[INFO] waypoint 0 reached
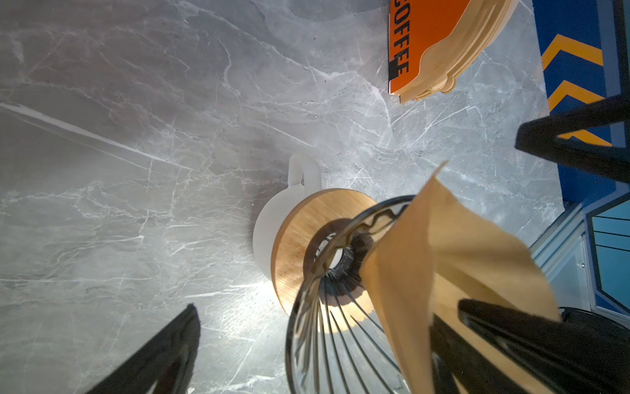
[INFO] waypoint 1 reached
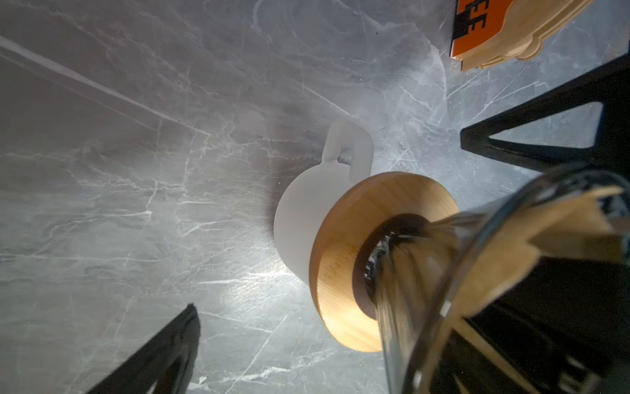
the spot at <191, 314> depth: 8.7 cm
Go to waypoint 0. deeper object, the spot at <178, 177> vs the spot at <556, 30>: The spot at <556, 30>
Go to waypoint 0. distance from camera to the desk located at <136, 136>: 19.1 cm
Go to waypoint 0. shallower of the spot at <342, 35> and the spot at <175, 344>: The spot at <175, 344>
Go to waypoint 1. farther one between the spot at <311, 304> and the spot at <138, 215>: The spot at <311, 304>
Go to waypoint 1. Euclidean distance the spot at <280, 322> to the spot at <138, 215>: 15.4 cm
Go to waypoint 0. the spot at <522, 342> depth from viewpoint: 7.2 cm
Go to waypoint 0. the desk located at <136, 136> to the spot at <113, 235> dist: 8.2 cm
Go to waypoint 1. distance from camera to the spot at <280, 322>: 21.9 cm
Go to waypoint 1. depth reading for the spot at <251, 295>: 20.4 cm
